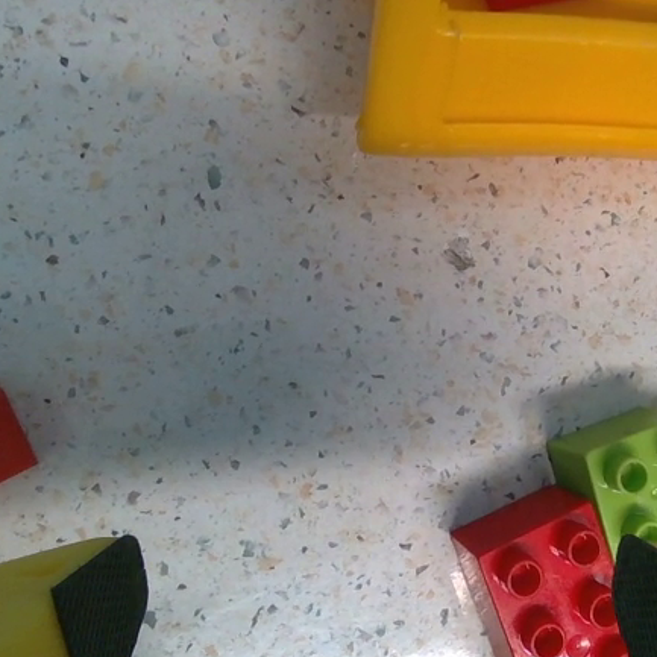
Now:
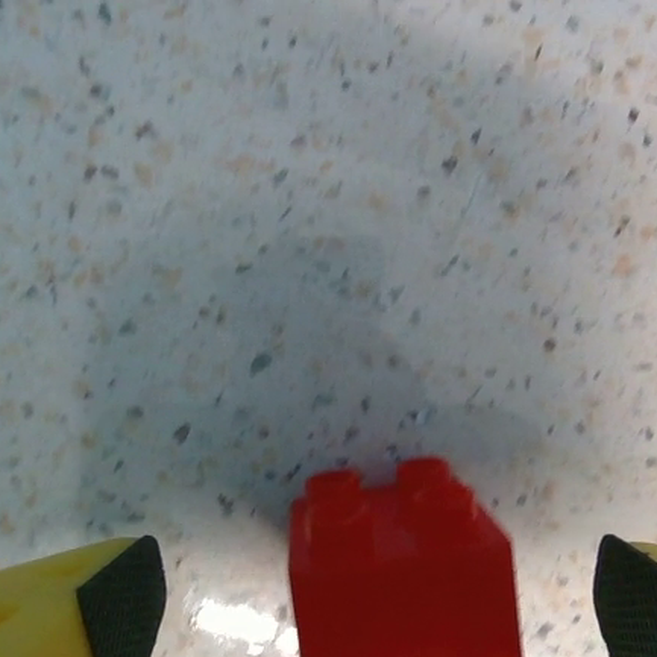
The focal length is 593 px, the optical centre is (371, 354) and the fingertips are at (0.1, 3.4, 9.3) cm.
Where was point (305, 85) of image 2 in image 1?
out of view
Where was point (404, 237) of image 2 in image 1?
out of view
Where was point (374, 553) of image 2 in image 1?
out of view
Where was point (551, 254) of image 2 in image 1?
[28, 187]
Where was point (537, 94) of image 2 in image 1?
out of view
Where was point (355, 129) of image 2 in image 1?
out of view
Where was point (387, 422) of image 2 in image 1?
out of view
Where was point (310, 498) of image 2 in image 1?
out of view
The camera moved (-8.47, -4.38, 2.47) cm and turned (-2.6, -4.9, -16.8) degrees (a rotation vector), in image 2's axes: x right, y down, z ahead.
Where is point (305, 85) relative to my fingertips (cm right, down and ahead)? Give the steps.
Match in image 1: out of view, so can't triangulate
Depth by eye ≈ 10.2 cm
Right of the camera = (x - centre x) × depth / focal length = (305 - 371) × 10.2 / 593 = -1.1 cm
Down from the camera = (y - centre y) × depth / focal length = (85 - 354) × 10.2 / 593 = -4.6 cm
From the fingertips = (right, down, depth) - fingertips = (-1.1, -4.6, 10.2) - (0.1, 3.4, 9.3) = (-1.2, -8.0, 0.9) cm
Would the fingertips close on that exact spot? no
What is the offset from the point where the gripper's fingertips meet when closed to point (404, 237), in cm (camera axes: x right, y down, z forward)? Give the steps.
Match in image 1: out of view, so can't triangulate
Depth by eye ≈ 10.7 cm
Right of the camera = (x - centre x) × depth / focal length = (404 - 371) × 10.7 / 593 = 0.6 cm
Down from the camera = (y - centre y) × depth / focal length = (237 - 354) × 10.7 / 593 = -2.1 cm
From the fingertips = (right, down, depth) - fingertips = (0.6, -2.1, 10.7) - (0.1, 3.4, 9.3) = (0.5, -5.5, 1.4) cm
Would the fingertips close on that exact spot? no
